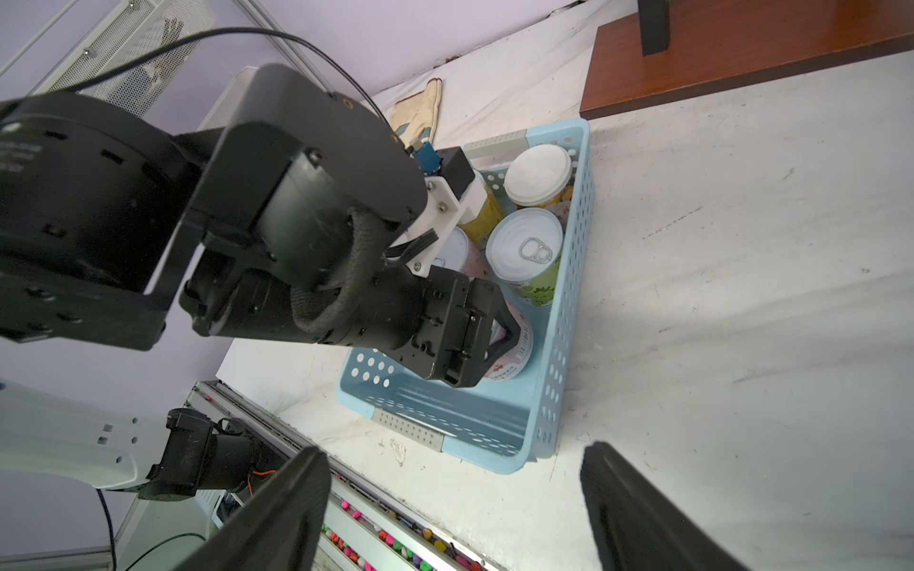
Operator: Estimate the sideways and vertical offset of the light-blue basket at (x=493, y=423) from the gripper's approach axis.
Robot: 3.8 centimeters right, 16.6 centimeters down
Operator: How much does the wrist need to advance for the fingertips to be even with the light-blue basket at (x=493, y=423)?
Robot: Approx. 15.7 centimeters
